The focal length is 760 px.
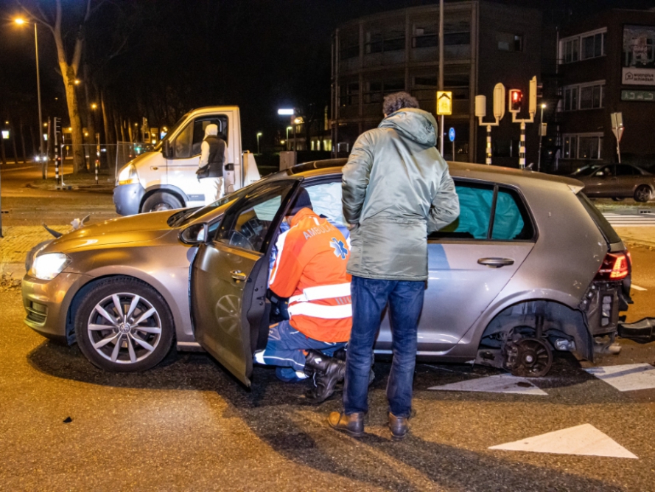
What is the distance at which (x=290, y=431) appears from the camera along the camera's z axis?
4.55 meters

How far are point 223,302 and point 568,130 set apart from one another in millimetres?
51540

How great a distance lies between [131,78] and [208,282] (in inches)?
1701

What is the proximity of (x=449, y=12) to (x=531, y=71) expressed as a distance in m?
6.90

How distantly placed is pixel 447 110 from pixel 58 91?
56967 millimetres

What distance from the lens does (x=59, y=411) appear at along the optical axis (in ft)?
15.7

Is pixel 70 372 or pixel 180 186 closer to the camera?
pixel 70 372

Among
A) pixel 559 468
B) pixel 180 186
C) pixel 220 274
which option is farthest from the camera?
pixel 180 186

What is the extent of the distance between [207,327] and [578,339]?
2.67 m

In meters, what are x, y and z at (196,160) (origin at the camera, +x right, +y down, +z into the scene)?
(-2.40, -1.57, 13.79)

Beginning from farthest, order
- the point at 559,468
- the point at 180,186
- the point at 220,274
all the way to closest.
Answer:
the point at 180,186 > the point at 220,274 > the point at 559,468

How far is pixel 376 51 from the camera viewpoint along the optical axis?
53.3m

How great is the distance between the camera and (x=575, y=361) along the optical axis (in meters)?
6.19

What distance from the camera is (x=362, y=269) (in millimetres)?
4138

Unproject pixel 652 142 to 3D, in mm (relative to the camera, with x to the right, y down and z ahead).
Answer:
(20554, -6528, 48277)

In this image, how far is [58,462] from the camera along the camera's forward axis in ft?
13.3

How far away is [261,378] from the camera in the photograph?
563 centimetres

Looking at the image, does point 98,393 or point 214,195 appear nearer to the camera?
point 98,393

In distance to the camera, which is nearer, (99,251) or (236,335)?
(236,335)

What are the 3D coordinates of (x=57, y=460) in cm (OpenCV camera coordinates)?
(-146, 116, 407)

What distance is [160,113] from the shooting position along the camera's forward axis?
2158 inches

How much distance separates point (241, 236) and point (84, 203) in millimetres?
18123

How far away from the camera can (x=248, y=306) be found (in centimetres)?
458
